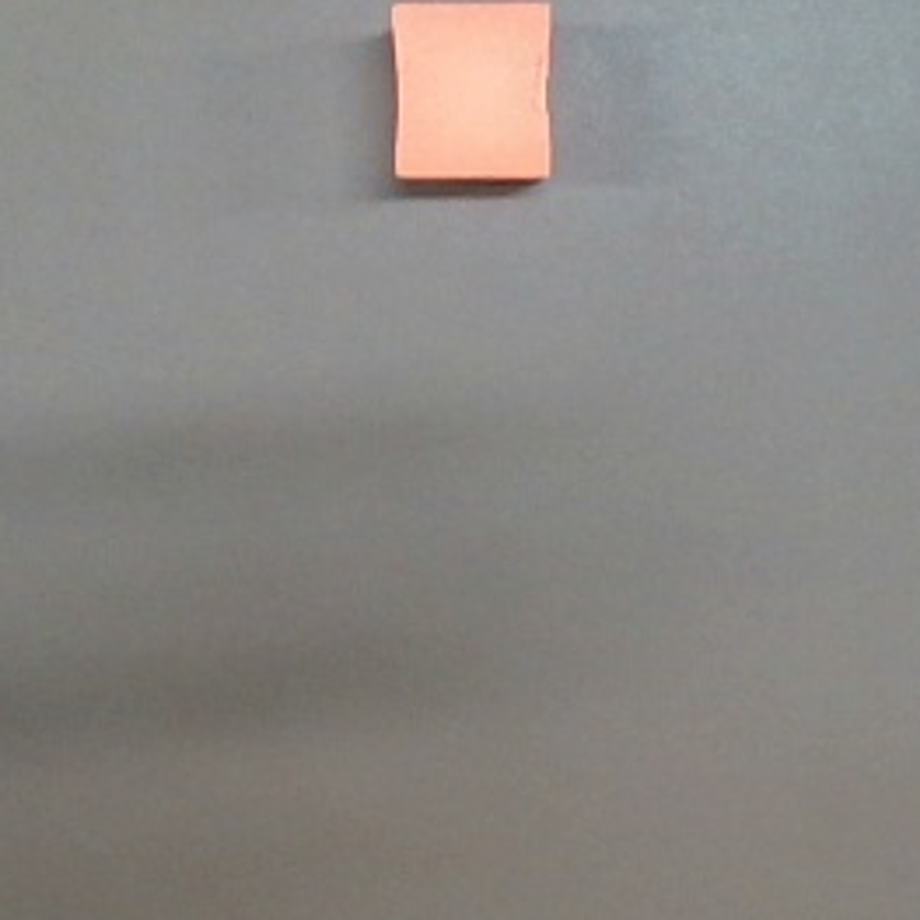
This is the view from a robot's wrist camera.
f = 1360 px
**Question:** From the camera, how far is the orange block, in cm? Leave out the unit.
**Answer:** 52.8

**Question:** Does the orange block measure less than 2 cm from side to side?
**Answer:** no

